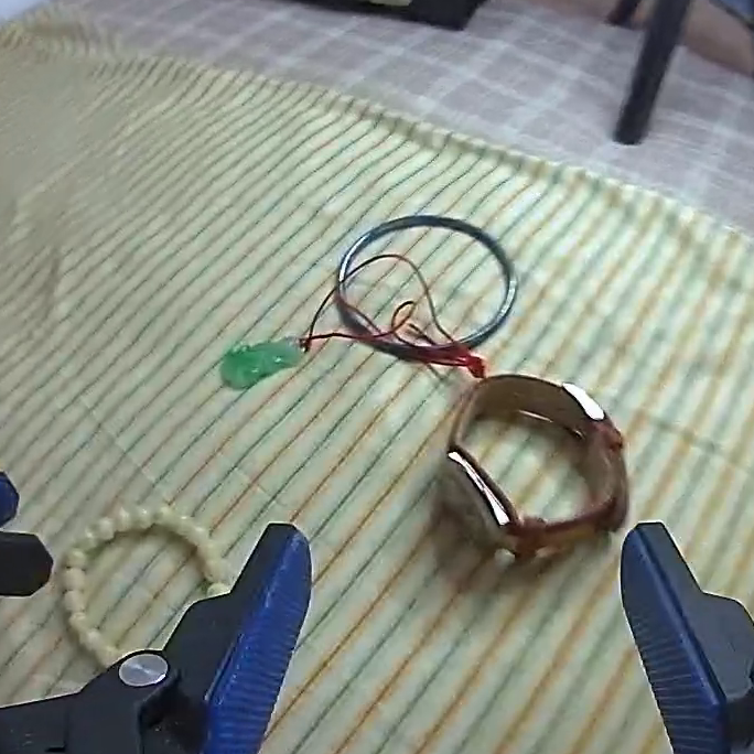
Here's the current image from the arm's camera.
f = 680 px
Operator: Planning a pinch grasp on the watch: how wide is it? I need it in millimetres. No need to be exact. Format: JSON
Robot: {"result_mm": 56}
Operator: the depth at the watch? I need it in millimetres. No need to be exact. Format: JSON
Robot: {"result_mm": 192}
